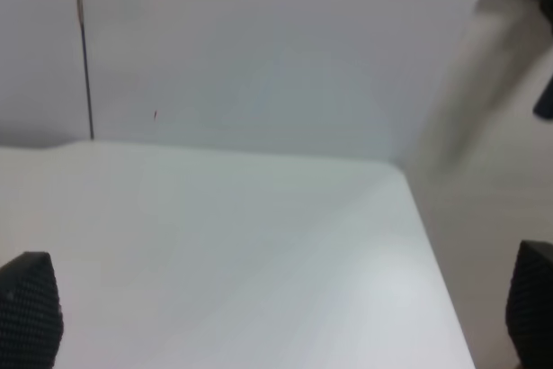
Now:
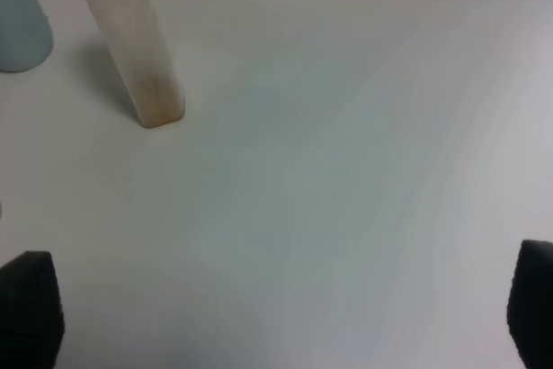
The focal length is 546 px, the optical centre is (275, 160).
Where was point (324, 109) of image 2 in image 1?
[173, 356]
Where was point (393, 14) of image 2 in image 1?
[249, 248]
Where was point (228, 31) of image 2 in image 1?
[85, 256]
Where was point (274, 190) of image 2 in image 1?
out of view
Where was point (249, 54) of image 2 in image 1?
[103, 285]
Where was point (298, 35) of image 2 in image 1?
[157, 265]
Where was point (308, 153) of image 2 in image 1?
out of view
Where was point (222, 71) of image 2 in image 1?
[71, 305]
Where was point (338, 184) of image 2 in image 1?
out of view
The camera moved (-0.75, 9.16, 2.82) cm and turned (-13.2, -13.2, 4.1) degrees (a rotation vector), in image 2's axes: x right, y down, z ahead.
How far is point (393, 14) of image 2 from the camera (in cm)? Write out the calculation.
Same point in image 1: (249, 248)
Lens distortion: small
Corrected for the turn = (249, 248) rotated by (13.2, 13.2, -4.1) degrees = (378, 118)
Disparity in y = 118 - 14 = 104 px
Pixels from centre = 118 - 160 = -42 px
Depth = (focal length * move down - pixels from centre * move ahead) / disparity = (546 * 9.16 - (-42) * 2.82) / 104 = (5001.36 - (-118.44)) / 104 = 5119.8 / 104 = 49.2 cm
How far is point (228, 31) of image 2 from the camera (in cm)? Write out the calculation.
Same point in image 1: (85, 256)
Lens distortion: small
Corrected for the turn = (85, 256) rotated by (13.2, 13.2, -4.1) degrees = (222, 135)
Disparity in y = 135 - 31 = 104 px
Pixels from centre = 135 - 160 = -25 px
Depth = (focal length * move down - pixels from centre * move ahead) / disparity = (546 * 9.16 - (-25) * 2.82) / 104 = (5001.36 - (-70.5)) / 104 = 5071.86 / 104 = 48.8 cm
